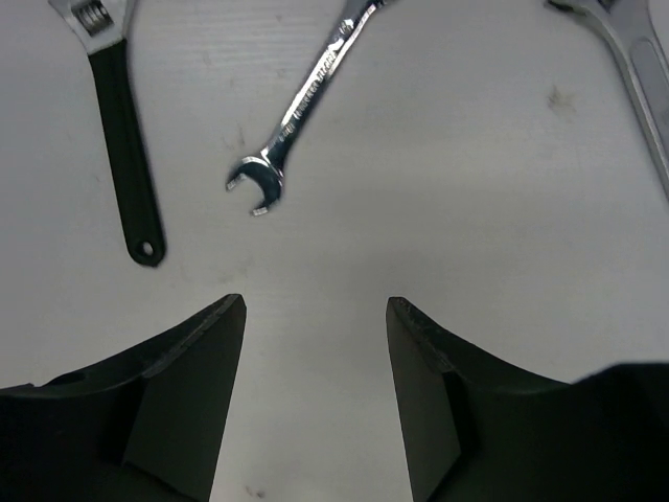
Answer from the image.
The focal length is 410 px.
1. Which half of the photo, right or left, would you crop off to keep the dark tool handle?
right
2. Is the horizontal gap from the dark tool handle to the right edge bigger than half the image width?
yes
